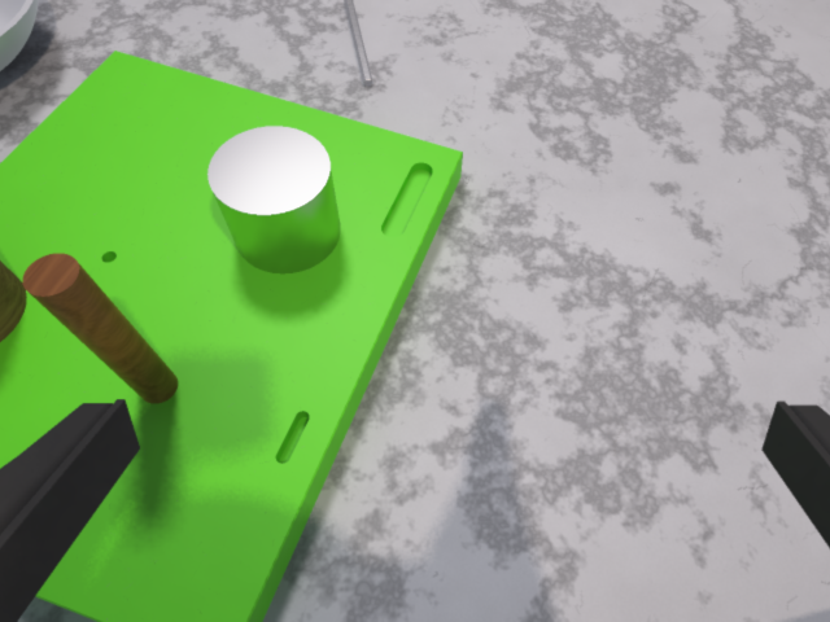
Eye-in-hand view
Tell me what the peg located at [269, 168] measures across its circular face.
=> 4 cm.
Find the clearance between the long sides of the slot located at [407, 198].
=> 1 cm.
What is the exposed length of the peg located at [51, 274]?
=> 7 cm.
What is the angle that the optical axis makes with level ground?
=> 60°.
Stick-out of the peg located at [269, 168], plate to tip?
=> 3 cm.
